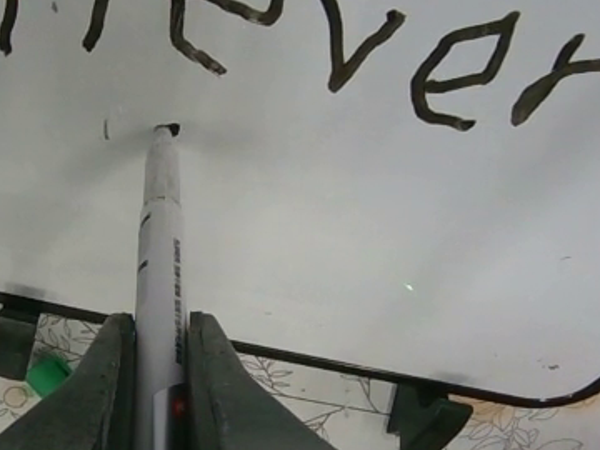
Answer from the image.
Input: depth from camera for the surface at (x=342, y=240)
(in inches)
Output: 8.4 inches
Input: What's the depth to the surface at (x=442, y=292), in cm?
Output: 23.3 centimetres
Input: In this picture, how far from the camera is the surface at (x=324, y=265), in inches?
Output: 8.7 inches
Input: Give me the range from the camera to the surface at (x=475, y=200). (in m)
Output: 0.203 metres
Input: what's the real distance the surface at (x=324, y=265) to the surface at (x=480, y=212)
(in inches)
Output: 1.8 inches
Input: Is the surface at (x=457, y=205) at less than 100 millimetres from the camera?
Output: No
